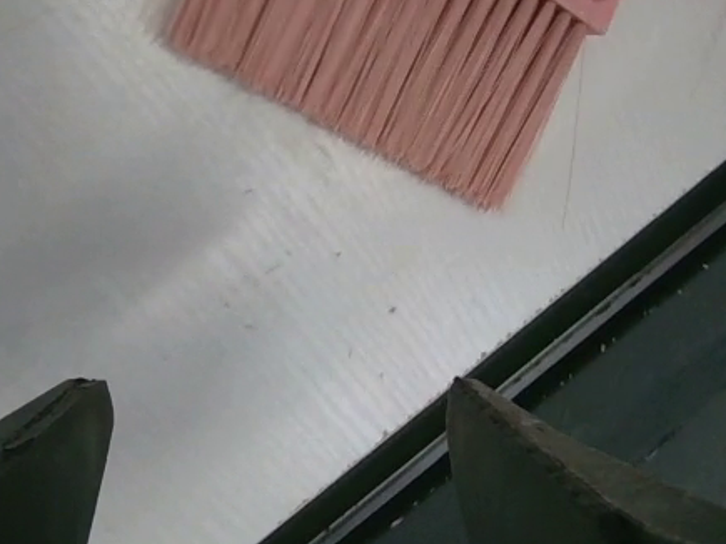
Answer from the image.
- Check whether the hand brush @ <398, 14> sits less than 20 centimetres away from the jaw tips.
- yep
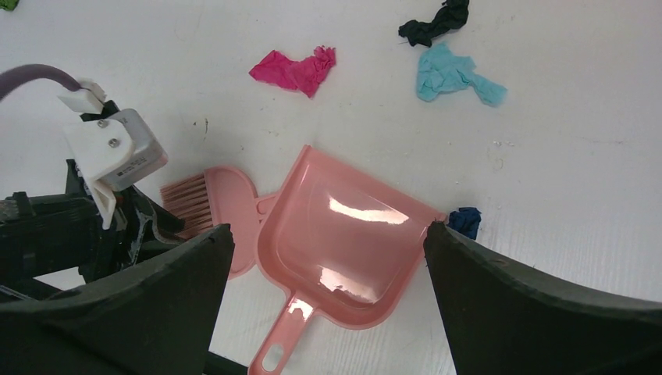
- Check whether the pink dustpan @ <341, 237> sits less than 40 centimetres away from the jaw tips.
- yep
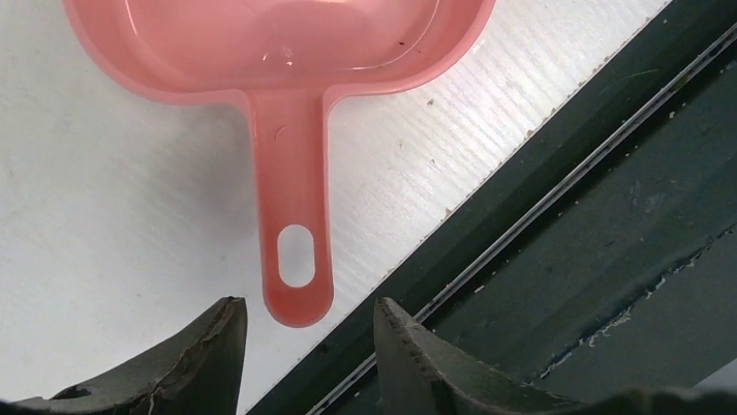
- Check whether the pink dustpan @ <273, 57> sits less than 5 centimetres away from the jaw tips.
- nope
